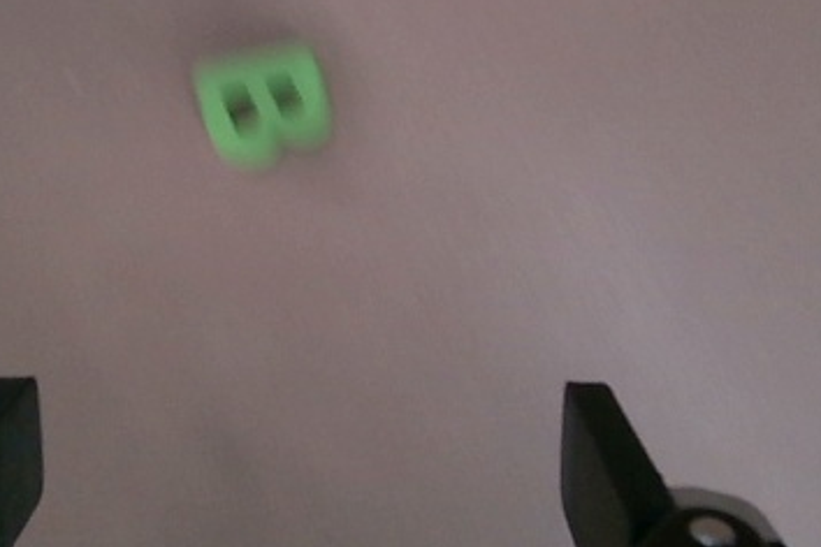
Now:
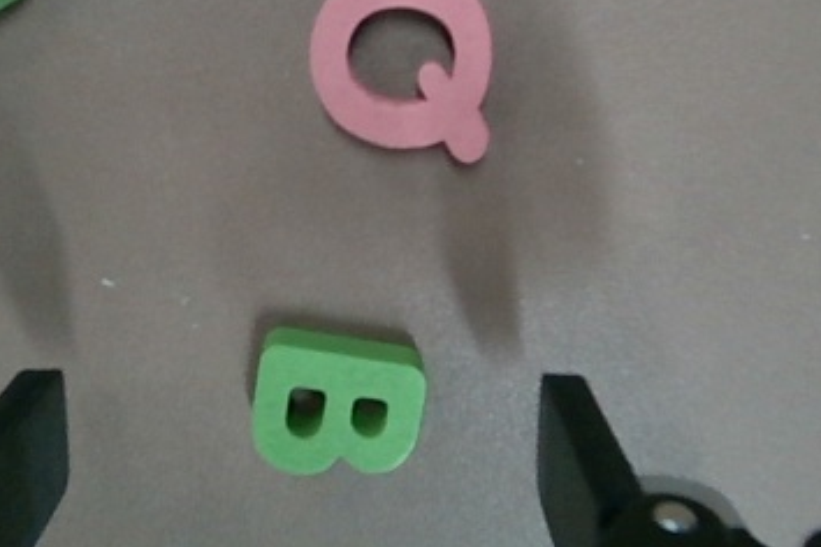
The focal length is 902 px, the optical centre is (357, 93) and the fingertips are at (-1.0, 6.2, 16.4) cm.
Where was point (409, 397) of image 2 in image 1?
[310, 75]
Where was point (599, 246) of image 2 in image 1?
out of view
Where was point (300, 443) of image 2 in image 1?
[251, 143]
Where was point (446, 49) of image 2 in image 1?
out of view
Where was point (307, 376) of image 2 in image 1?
[233, 86]
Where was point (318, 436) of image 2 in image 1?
[262, 131]
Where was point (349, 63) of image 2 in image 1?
out of view
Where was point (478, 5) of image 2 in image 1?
out of view
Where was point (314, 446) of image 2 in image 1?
[262, 141]
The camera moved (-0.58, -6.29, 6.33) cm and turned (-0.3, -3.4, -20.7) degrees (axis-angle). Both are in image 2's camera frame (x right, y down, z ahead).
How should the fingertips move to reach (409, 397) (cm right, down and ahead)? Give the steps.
Same point in image 1: (310, 75)
Lens distortion: small
Without the rotation = (310, 75) rotated by (0.3, 3.4, 20.7) degrees = (373, 65)
Disparity in y = 65 − 397 = -332 px
Pixels from centre = 65 − 93 = -28 px
Depth = (focal length × move down − pixels from centre × move ahead) ÷ disparity = (902 × (-6.29) − (-28) × 6.33) ÷ (-332) = (-5673.58 − (-177.24)) ÷ (-332) = -5496.34 ÷ (-332) = 16.6 cm
Right of the camera = (x − centre x) × depth ÷ focal length = (409 − 357) × 16.6 ÷ 902 = 1.0 cm
Down from the camera = (y − centre y) × depth ÷ focal length = (397 − 93) × 16.6 ÷ 902 = 5.6 cm
Offset = (right, down, depth) − fingertips = (1.0, 5.6, 16.6) − (-1.0, 6.2, 16.4) = (2.0, -0.6, 0.2) cm
If I closed now, would that point be between the fingertips? yes
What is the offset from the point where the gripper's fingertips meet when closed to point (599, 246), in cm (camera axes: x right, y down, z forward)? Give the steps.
Same point in image 1: out of view, so can't triangulate
Depth ≈ 16.9 cm
Right of the camera = (x − centre x) × depth ÷ focal length = (599 − 357) × 16.9 ÷ 902 = 4.5 cm
Down from the camera = (y − centre y) × depth ÷ focal length = (246 − 93) × 16.9 ÷ 902 = 2.9 cm
Offset = (right, down, depth) − fingertips = (4.5, 2.9, 16.9) − (-1.0, 6.2, 16.4) = (5.5, -3.3, 0.5) cm
If I closed now, would that point be between the fingertips? no
